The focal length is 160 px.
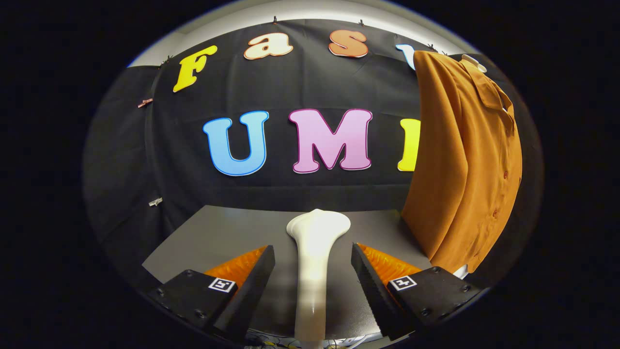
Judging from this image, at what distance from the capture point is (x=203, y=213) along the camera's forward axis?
359mm

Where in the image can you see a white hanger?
(474, 62)

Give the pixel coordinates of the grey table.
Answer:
[213, 232]

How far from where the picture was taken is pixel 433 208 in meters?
0.185

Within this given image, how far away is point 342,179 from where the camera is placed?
0.735m

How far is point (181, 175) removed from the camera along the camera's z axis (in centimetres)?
66.8

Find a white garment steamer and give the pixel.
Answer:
(317, 228)

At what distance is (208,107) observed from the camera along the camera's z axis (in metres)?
0.557

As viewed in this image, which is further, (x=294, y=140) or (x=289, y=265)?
(x=294, y=140)

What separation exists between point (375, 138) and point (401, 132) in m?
0.160

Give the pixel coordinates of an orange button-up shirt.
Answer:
(465, 160)

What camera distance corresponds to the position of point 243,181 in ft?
2.323

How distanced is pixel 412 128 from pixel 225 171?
962 millimetres

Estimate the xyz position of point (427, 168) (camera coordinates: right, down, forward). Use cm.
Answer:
(16.8, -2.1, 18.9)

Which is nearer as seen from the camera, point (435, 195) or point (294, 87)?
point (435, 195)

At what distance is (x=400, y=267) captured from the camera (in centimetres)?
8.8

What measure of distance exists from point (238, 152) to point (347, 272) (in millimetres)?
681

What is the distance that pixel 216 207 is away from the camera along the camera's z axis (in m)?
0.396

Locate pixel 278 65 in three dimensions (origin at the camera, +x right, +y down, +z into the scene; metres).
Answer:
(-0.159, -0.598, 0.517)

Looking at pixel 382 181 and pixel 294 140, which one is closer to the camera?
pixel 294 140

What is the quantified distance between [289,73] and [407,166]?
30.80 inches
